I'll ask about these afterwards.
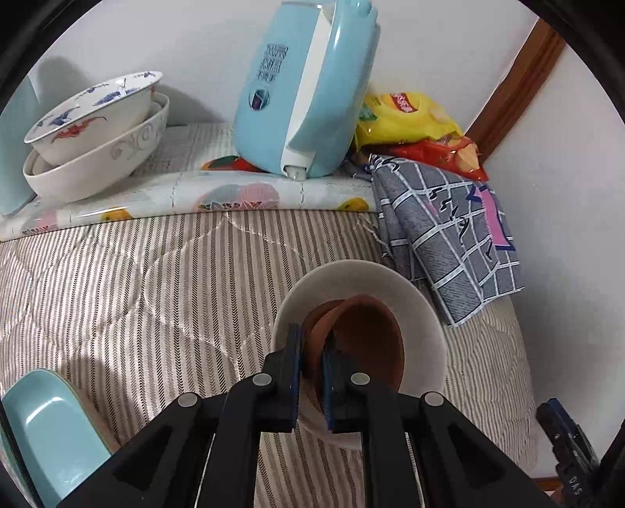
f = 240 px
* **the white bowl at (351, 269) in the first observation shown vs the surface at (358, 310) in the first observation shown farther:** The white bowl at (351, 269) in the first observation shown
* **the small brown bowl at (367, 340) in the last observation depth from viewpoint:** 13.8 centimetres
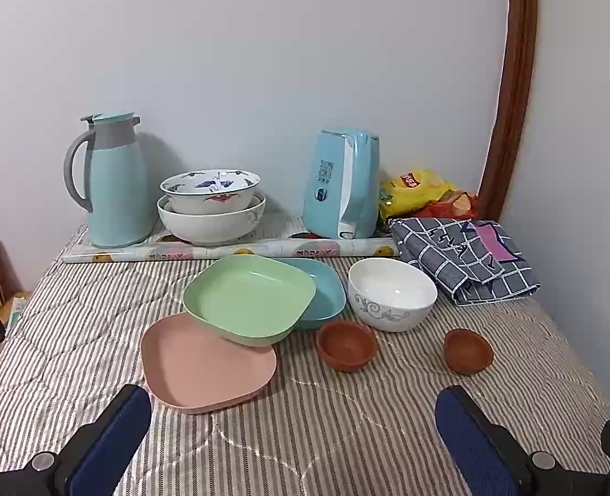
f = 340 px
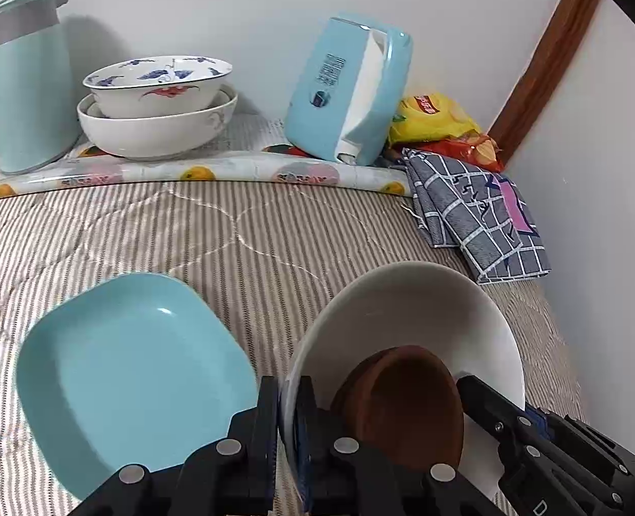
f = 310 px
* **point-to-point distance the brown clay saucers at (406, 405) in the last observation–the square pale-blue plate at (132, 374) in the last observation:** 17.1 centimetres
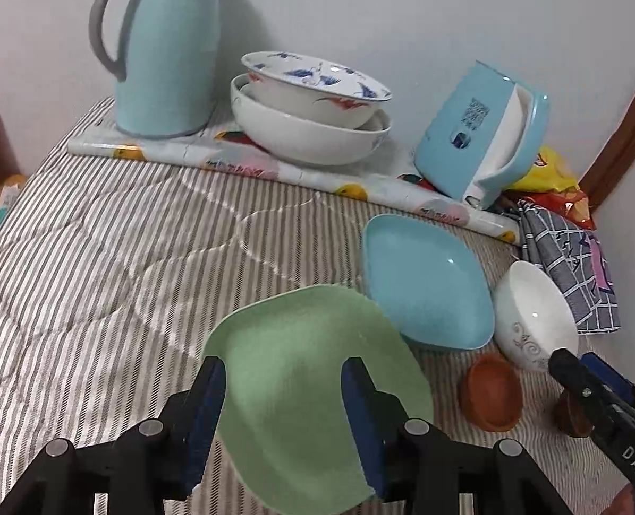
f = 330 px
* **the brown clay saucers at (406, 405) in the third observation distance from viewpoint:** 12.7 centimetres
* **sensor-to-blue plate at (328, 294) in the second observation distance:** 48.0 centimetres
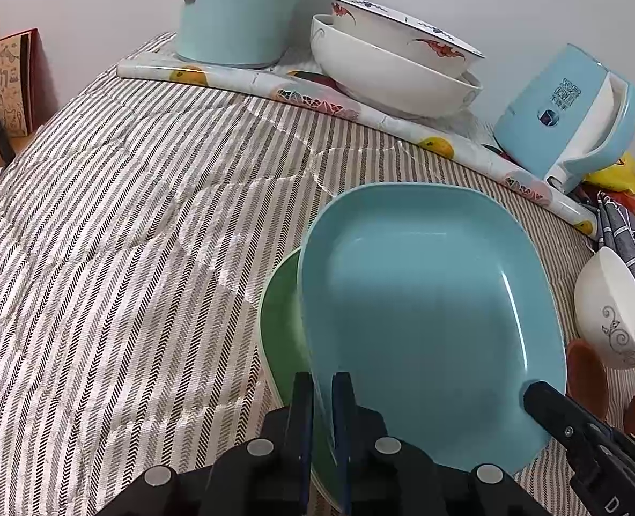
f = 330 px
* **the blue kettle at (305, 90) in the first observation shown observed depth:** 16.0 centimetres
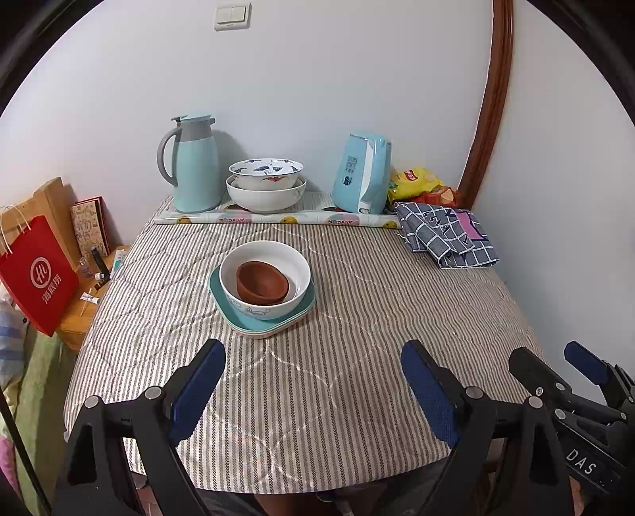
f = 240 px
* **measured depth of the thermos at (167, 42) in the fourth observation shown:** 25.8 centimetres
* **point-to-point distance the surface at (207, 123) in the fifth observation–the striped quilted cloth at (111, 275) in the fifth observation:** 15.0 centimetres
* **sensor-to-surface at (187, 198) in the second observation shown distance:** 52.0 centimetres
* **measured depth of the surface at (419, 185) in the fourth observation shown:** 44.2 centimetres
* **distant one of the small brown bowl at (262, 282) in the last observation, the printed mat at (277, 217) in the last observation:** The printed mat
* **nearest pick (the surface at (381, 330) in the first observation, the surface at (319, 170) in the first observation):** The surface at (381, 330) in the first observation
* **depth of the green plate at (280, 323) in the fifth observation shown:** 12.9 centimetres
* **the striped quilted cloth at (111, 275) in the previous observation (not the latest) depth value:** 15.4 centimetres
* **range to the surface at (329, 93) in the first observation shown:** 12.9 centimetres
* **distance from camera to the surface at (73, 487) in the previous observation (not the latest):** 9.0 centimetres
